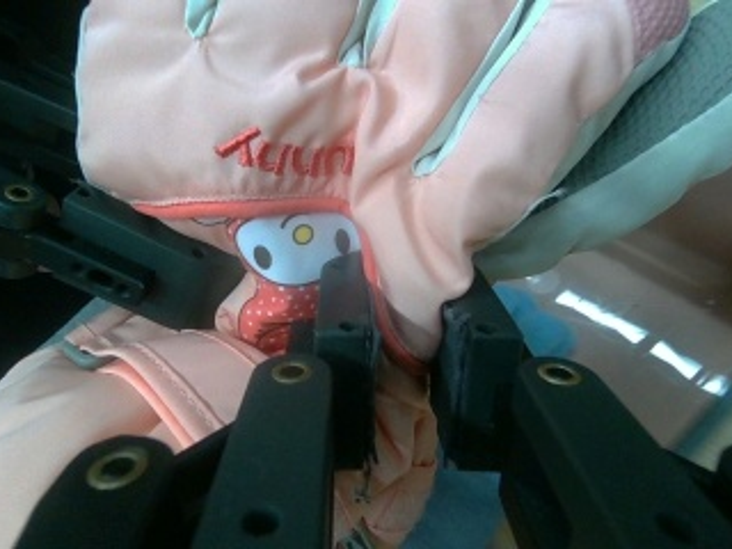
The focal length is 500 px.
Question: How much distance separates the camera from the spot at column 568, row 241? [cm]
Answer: The spot at column 568, row 241 is at a depth of 9.4 centimetres.

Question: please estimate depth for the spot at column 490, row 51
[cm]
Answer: Looking through the camera, the spot at column 490, row 51 is about 7.6 centimetres away.

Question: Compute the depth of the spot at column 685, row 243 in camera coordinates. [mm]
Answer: The z-distance from the camera to the spot at column 685, row 243 is 237 millimetres.

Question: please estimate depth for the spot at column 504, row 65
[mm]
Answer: The spot at column 504, row 65 appears at a camera distance of 75 millimetres.

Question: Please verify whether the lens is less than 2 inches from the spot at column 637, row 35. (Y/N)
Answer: N

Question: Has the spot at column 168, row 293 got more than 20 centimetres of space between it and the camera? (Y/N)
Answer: N

